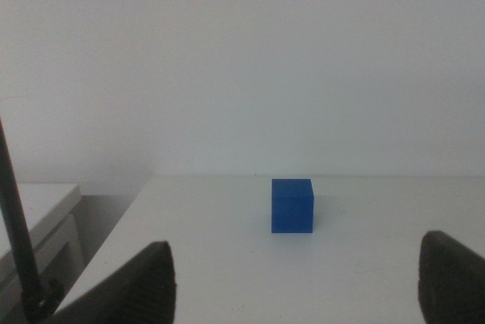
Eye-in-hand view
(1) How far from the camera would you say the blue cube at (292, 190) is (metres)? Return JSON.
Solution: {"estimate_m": 0.491}
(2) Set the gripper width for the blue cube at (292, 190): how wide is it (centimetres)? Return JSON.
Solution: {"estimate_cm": 4.8}
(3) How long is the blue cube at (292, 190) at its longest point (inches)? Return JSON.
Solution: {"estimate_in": 2.7}
